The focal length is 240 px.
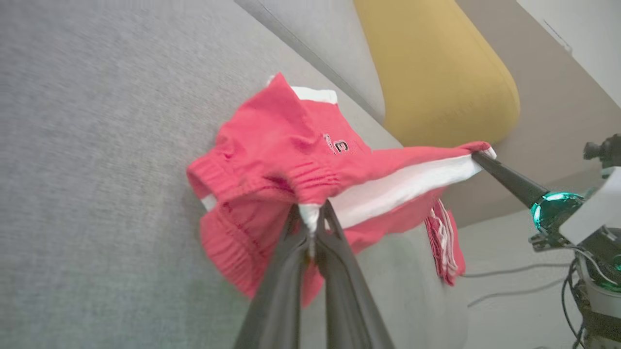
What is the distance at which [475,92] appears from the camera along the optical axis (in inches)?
26.73

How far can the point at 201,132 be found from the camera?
17.6 centimetres

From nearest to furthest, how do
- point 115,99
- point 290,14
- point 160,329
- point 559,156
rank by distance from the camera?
point 160,329 < point 115,99 < point 290,14 < point 559,156

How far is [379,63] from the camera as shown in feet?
2.804

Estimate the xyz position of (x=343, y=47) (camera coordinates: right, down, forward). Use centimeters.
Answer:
(9.5, -40.0, 68.1)

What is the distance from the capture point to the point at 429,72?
72.0 centimetres

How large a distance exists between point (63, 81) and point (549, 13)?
5.618 feet

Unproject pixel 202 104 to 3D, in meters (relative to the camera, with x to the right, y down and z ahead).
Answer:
(-0.086, -0.064, 0.187)

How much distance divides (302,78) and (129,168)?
0.270m

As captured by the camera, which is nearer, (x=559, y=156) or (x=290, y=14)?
(x=290, y=14)

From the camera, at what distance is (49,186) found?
106 mm

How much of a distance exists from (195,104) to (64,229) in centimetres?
11.6

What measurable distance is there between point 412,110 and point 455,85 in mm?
131

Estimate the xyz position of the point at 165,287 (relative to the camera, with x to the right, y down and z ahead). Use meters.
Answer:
(-0.079, 0.056, 0.127)

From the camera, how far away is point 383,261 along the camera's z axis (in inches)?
12.41

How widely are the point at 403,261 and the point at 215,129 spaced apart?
1.059 feet

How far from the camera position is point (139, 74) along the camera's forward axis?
158 mm

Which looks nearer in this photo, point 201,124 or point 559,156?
point 201,124

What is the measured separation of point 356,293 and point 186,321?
11.5 cm

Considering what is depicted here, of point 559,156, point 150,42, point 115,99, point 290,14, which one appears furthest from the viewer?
point 559,156

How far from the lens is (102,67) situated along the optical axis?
0.465 ft

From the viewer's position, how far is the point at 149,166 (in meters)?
0.142

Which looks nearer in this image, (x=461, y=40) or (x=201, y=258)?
(x=201, y=258)
